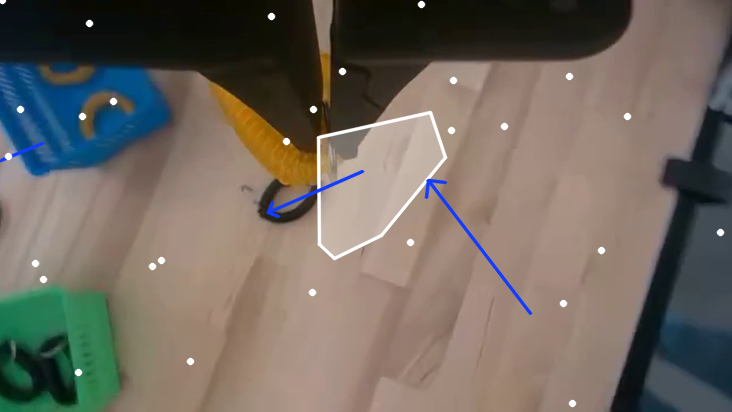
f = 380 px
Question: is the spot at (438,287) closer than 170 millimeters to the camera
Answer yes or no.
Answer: No.

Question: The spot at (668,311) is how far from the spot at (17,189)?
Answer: Roughly 603 millimeters.

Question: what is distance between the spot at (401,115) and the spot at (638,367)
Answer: Roughly 305 millimeters.

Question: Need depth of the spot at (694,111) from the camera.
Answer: Roughly 337 millimeters.

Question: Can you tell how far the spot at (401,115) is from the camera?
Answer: Roughly 343 millimeters.

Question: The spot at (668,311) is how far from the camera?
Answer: Roughly 327 millimeters.

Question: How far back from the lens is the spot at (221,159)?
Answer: Roughly 345 millimeters.

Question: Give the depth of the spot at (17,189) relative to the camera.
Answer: Roughly 347 millimeters.

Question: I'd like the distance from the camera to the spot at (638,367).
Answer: Roughly 323 millimeters.

